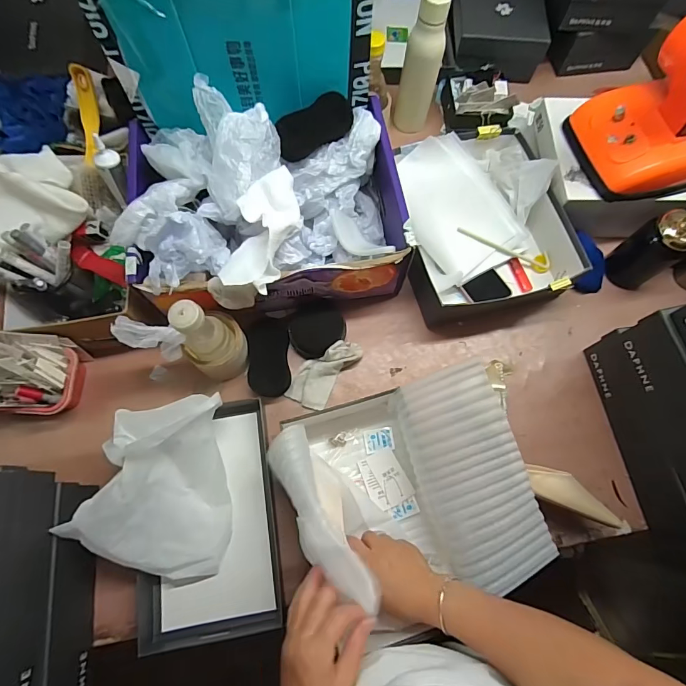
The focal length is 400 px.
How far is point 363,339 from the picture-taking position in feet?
2.252

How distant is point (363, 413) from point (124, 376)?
389 millimetres

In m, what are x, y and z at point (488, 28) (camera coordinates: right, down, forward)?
(0.293, -0.631, 0.805)

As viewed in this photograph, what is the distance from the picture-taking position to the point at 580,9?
2.476 feet

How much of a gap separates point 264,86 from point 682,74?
0.590 m

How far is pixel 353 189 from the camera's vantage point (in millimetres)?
656

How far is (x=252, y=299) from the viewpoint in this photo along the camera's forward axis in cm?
58.0

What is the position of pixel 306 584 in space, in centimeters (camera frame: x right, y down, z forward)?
(-3.7, 25.0, 41.8)

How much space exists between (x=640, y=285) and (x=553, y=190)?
0.236 meters

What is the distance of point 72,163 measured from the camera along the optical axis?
0.667 metres

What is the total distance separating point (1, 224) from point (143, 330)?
272 millimetres

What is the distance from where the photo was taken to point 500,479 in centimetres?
50.7

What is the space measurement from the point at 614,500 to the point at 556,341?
0.259 metres

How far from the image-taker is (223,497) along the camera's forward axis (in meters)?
0.589

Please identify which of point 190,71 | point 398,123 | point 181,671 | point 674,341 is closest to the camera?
point 674,341

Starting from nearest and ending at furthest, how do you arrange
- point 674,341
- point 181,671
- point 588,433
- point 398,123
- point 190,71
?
1. point 674,341
2. point 190,71
3. point 588,433
4. point 398,123
5. point 181,671

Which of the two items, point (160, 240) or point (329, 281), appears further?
point (329, 281)

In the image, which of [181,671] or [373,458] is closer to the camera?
[373,458]

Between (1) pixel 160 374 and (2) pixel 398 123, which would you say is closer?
(1) pixel 160 374

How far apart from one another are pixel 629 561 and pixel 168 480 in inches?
37.84

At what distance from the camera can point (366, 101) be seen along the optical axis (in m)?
0.658

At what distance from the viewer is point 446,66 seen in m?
0.850

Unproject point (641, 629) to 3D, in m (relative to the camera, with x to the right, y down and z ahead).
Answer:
(0.660, 0.633, 0.876)
